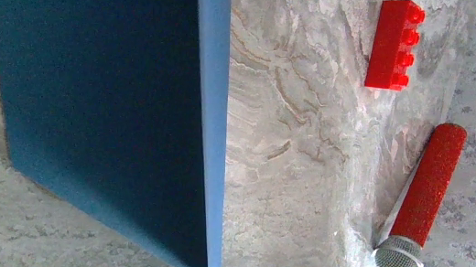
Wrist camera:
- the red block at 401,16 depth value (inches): 10
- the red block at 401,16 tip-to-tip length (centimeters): 6
